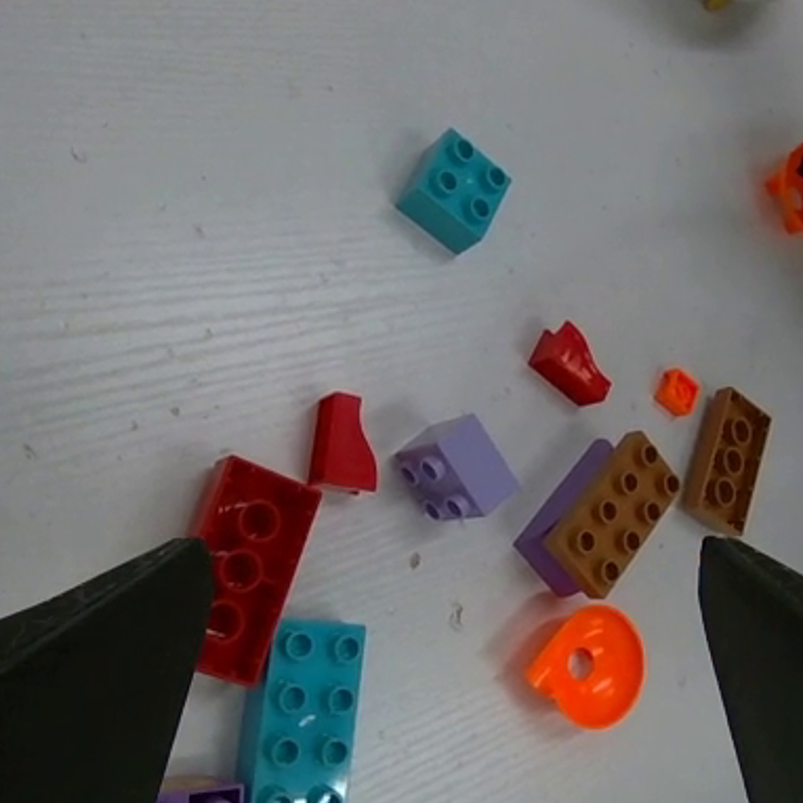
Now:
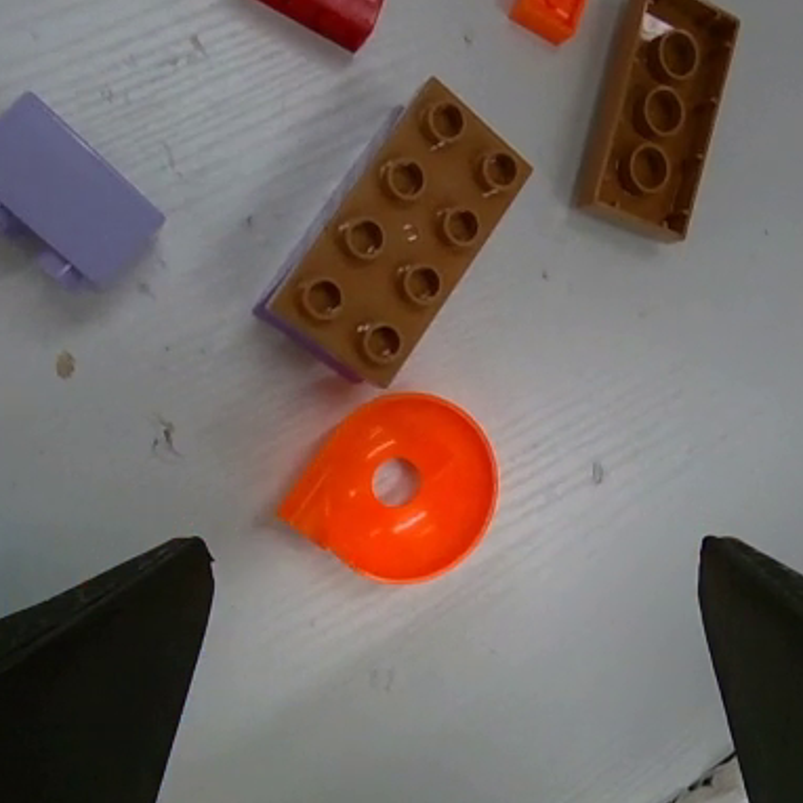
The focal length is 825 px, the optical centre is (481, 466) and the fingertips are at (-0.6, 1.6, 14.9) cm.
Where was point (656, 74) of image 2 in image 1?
[729, 441]
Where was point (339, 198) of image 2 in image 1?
[587, 487]
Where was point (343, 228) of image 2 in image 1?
[598, 504]
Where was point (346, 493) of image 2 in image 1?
[561, 664]
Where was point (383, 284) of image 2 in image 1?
[612, 538]
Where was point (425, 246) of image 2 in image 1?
[632, 520]
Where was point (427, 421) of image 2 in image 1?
[610, 626]
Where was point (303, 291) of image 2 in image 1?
[576, 536]
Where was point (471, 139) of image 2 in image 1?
[658, 466]
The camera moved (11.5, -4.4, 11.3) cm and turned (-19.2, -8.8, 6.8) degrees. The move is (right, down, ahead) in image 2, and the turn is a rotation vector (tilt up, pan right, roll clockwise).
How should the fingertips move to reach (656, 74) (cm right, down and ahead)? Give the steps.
In image 1: (729, 441)
Lens distortion: small
Corrected for the turn = (729, 441) rotated by (19.2, 8.8, -6.8) degrees = (879, 96)
Shift in x = 879 - 656 = 223 px
Pixels from centre = 879 - 481 = 398 px
Depth = (focal length * move right - pixels from centre * move ahead) / shift = (825 * 11.5 - 398 * 11.3) / 223 = (9487.5 - 4497.4) / 223 = 4990.1 / 223 = 22.4 cm
Right of the camera = (x - centre x) * depth / focal length = (656 - 481) * 22.4 / 825 = 4.8 cm
Down from the camera = (y - centre y) * depth / focal length = (74 - 466) * 22.4 / 825 = -10.6 cm
From the fingertips = (right, down, depth) - fingertips = (4.8, -10.6, 22.4) - (-0.6, 1.6, 14.9) = (5.4, -12.2, 7.5) cm
Between the fingers? no
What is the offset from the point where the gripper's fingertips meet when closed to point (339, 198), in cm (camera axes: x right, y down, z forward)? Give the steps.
In image 1: (587, 487)
Lens distortion: small
Corrected for the turn = (587, 487) rotated by (19.2, 8.8, -6.8) degrees = (714, 176)
Shift in x = 714 - 339 = 375 px
Pixels from centre = 714 - 481 = 233 px
Depth = (focal length * move right - pixels from centre * move ahead) / shift = (825 * 11.5 - 233 * 11.3) / 375 = (9487.5 - 2632.9) / 375 = 6854.6 / 375 = 18.3 cm
Right of the camera = (x - centre x) * depth / focal length = (339 - 481) * 18.3 / 825 = -3.1 cm
Down from the camera = (y - centre y) * depth / focal length = (198 - 466) * 18.3 / 825 = -5.9 cm
From the fingertips = (right, down, depth) - fingertips = (-3.1, -5.9, 18.3) - (-0.6, 1.6, 14.9) = (-2.5, -7.5, 3.4) cm
Between the fingers? no
